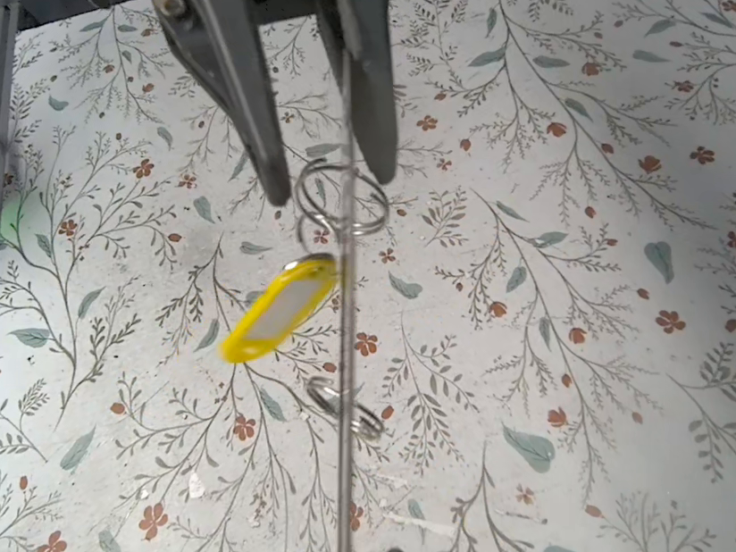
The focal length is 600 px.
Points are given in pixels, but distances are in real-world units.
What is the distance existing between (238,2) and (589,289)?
366 mm

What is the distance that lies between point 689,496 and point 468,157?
268mm

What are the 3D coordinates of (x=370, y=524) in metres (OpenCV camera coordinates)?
(0.000, 0.136, 0.361)

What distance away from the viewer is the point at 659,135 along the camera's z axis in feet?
1.579

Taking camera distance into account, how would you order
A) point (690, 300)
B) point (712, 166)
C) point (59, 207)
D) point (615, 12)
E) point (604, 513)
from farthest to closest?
point (615, 12), point (59, 207), point (712, 166), point (690, 300), point (604, 513)

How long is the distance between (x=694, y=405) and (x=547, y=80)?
279mm

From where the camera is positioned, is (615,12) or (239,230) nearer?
(239,230)

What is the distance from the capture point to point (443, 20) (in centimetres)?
57.6

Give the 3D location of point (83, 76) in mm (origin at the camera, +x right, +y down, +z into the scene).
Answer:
(-287, -189, 590)

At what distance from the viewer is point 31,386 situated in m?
0.425

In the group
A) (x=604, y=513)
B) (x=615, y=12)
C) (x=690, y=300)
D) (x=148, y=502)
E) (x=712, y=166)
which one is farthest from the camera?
(x=615, y=12)

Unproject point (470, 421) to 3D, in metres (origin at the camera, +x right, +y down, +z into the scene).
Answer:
(0.063, 0.085, 0.386)

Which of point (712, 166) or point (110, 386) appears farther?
point (712, 166)

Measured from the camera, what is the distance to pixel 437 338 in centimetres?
41.5

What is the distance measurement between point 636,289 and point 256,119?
0.375m

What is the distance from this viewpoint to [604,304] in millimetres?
415

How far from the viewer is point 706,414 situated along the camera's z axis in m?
0.374

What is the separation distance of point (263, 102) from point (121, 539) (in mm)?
345

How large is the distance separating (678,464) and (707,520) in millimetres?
30

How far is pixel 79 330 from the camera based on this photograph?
0.445 meters

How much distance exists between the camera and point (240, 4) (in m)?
0.106

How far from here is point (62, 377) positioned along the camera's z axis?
42.7 centimetres

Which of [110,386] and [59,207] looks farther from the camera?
[59,207]
